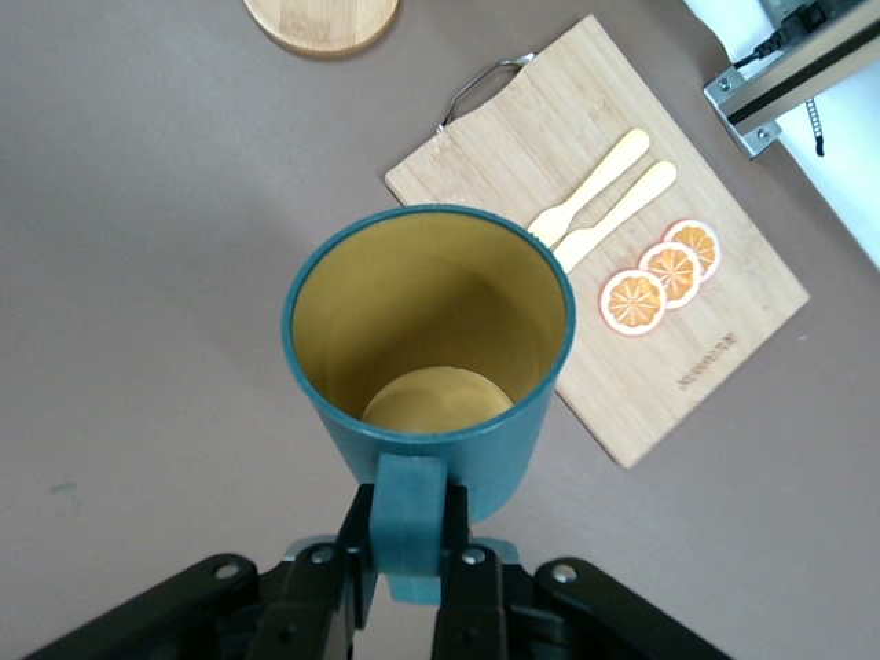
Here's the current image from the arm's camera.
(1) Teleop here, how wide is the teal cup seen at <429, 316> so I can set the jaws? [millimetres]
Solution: about 72 mm
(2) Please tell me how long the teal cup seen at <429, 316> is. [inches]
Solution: about 4.2 in
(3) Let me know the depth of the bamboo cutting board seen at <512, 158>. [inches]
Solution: about 18.0 in
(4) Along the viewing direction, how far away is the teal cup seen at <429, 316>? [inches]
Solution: about 8.3 in
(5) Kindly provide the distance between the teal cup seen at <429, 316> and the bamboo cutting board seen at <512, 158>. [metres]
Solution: about 0.294 m
